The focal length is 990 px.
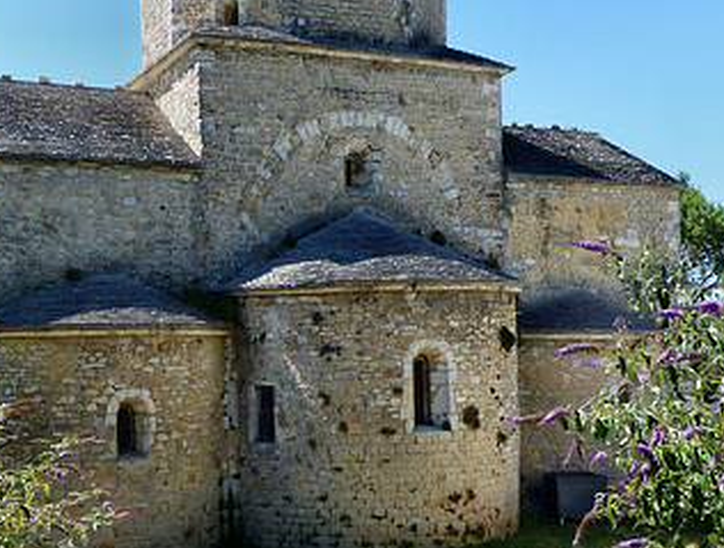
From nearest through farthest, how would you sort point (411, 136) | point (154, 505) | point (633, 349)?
point (633, 349)
point (154, 505)
point (411, 136)

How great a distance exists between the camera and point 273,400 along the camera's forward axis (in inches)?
530

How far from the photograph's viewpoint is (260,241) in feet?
48.5

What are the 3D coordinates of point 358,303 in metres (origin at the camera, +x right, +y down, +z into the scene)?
(-0.04, 0.39, 13.10)

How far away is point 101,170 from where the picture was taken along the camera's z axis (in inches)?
548

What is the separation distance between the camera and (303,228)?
15025 millimetres

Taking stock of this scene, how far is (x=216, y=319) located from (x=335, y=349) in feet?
5.80

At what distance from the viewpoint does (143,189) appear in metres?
14.2

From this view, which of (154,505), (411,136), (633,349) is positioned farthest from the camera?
(411,136)

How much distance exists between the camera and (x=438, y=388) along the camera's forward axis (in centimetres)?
1344

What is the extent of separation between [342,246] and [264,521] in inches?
152

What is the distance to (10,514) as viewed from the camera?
8.22m

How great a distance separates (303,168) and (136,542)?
19.2 feet

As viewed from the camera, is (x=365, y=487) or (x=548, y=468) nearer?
(x=365, y=487)

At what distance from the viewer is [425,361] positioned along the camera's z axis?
13.6 metres

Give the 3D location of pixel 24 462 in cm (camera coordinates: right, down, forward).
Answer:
(-406, 225, 1208)

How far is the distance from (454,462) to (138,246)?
533 cm

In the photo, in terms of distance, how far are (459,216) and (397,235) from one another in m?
1.83

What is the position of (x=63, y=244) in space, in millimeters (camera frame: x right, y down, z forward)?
(-4113, -415, 13713)

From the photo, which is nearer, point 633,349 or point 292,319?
point 633,349

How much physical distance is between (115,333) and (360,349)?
3130 mm

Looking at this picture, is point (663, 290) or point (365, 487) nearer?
point (663, 290)

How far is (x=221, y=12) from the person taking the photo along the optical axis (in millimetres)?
15853
